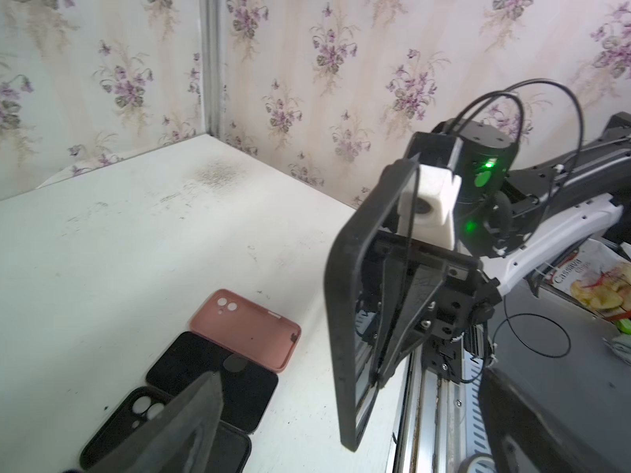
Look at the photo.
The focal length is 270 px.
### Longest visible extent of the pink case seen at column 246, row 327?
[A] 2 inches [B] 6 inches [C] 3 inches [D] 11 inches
[B]

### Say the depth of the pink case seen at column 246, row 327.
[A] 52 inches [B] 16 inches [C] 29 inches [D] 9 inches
[B]

